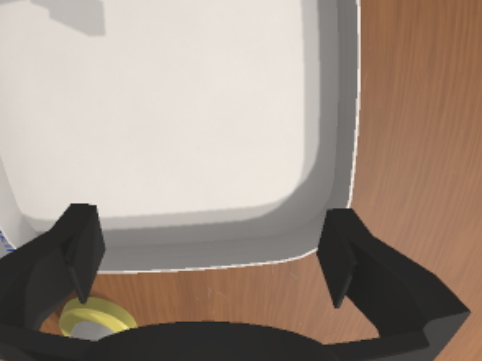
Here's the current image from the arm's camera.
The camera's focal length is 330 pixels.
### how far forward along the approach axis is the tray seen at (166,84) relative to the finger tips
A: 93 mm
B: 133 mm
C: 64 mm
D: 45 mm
B

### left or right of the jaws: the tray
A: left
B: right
A

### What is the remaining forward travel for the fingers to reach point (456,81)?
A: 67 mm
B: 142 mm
B

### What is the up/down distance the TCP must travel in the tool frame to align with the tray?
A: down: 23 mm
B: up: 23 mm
B

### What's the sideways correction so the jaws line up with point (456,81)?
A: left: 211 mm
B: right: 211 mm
B

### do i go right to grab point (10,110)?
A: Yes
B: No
B

